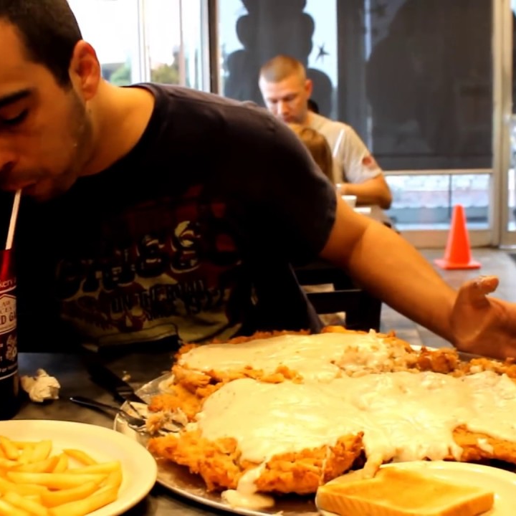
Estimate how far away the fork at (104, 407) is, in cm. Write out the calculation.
Opposite edges: (70, 396), (143, 428)
True size across the view ≈ 11.3 cm
Size in the image = √((143 - 70)² + (428 - 396)²) = 80 px
Focal length ≈ 760 px
Distance = focal length × true size / size in the image = 760 × 11.3 / 80 = 107.3 cm
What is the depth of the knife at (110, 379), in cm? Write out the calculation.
Opposite edges: (79, 350), (141, 402)
True size across the view ≈ 12.3 cm
Size in the image = √((141 - 79)² + (402 - 350)²) = 81 px
Distance = focal length × true size / size in the image = 760 × 12.3 / 81 = 115.4 cm
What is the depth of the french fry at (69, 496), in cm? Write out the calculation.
Opposite edges: (40, 499), (99, 486)
True size across the view ≈ 6.0 cm
Size in the image = √((99 - 40)² + (499 - 486)²) = 60 px
Distance = focal length × true size / size in the image = 760 × 6.0 / 60 = 76.0 cm
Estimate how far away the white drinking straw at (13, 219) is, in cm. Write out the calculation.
Opposite edges: (18, 189), (8, 250)
True size across the view ≈ 8.3 cm
Size in the image = √((18 - 8)² + (250 - 189)²) = 62 px
Distance = focal length × true size / size in the image = 760 × 8.3 / 62 = 101.7 cm
